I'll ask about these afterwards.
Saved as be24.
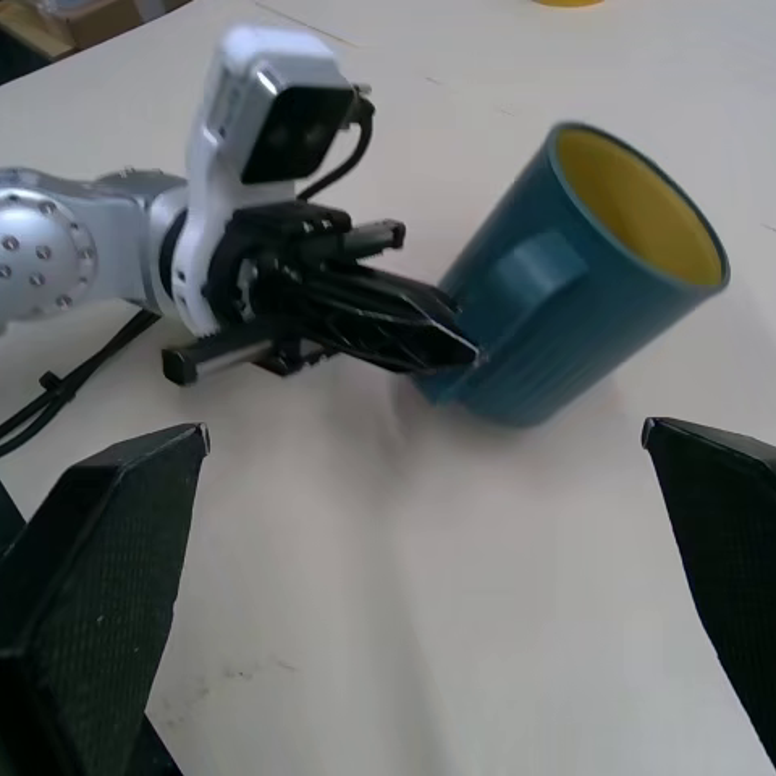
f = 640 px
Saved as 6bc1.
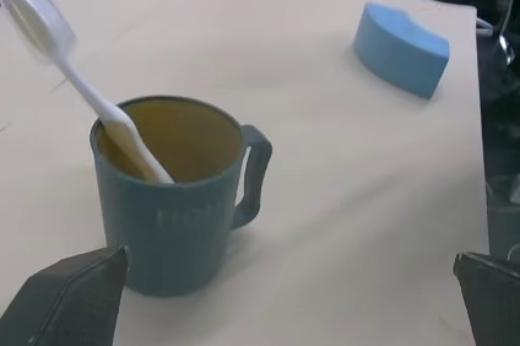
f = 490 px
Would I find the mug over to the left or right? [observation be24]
Right
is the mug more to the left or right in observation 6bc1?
Left
